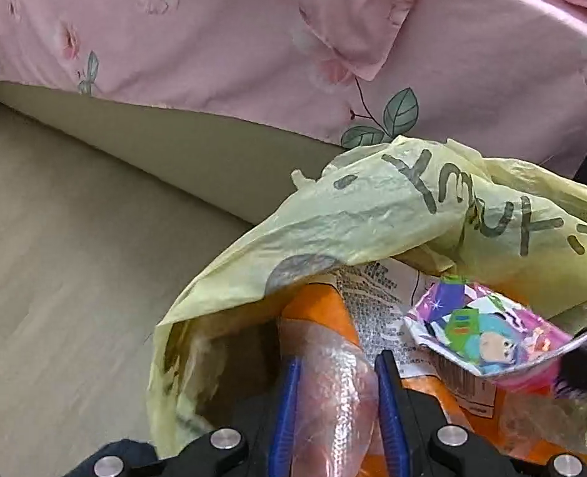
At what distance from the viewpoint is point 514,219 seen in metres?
0.158

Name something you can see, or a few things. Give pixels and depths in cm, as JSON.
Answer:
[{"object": "yellow bin bag", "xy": [464, 212], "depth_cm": 15.4}, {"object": "pink bed", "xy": [339, 0], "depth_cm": 30.7}, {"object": "orange packet", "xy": [329, 320], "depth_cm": 11.7}]

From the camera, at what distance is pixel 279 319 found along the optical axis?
0.127 metres

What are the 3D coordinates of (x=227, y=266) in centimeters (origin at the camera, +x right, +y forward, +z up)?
(-2.1, 12.1, -0.9)

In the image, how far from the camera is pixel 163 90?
1.939ft

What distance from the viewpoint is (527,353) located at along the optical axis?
127 mm

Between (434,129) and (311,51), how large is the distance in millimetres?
173

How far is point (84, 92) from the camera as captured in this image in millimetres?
703

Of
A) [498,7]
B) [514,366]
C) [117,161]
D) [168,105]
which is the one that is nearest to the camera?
[514,366]

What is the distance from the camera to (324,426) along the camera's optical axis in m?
0.096

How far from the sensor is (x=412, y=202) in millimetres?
138

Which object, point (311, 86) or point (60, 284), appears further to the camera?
point (60, 284)

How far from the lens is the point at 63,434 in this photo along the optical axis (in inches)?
19.98

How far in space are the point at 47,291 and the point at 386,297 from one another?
761 mm

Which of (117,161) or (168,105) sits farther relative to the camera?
(117,161)

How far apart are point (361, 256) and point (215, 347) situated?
5.7 centimetres

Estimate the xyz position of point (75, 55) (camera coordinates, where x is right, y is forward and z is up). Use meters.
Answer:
(-0.457, 0.637, 0.385)

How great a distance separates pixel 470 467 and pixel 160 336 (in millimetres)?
91
